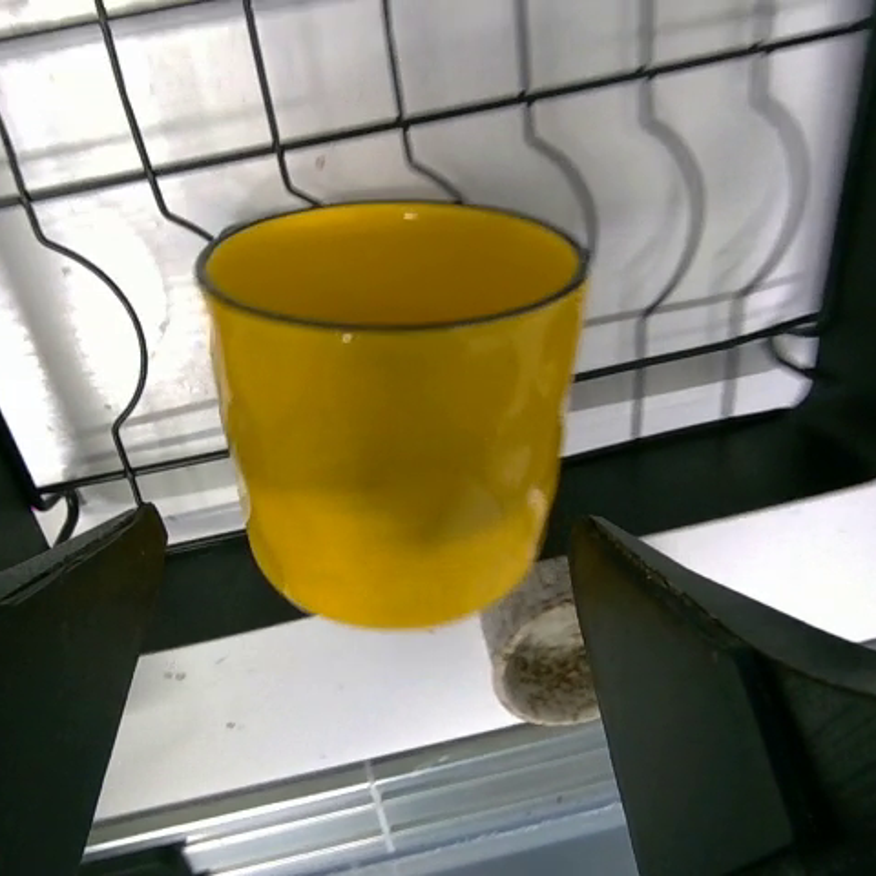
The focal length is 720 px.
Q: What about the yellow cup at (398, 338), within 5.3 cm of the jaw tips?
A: yes
